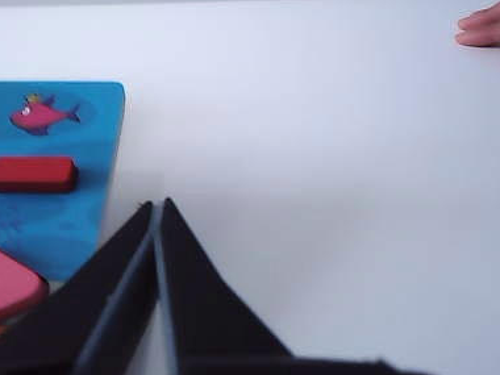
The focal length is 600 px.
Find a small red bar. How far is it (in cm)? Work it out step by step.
Location: (15, 174)
Edge pixels: (32, 157), (32, 191)
Span in the image = 191 - 157 = 34 px
Physical span: about 1.4 cm
Depth = focal length * physical span / span in the image = 600 * 1.4 / 34 = 24.7 cm
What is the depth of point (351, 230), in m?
0.287
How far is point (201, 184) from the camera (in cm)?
32.3
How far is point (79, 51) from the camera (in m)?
0.477
